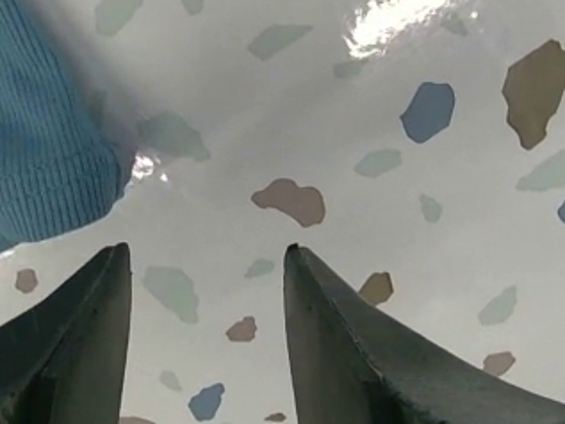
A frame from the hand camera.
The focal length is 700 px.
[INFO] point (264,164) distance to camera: 18.0 centimetres
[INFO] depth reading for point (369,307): 11.0 centimetres
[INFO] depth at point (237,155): 17.8 centimetres
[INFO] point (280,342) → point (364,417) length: 13.3 centimetres
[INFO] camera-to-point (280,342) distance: 20.5 centimetres
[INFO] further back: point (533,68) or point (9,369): point (533,68)
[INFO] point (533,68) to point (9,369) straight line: 13.8 centimetres
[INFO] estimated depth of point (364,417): 7.4 centimetres
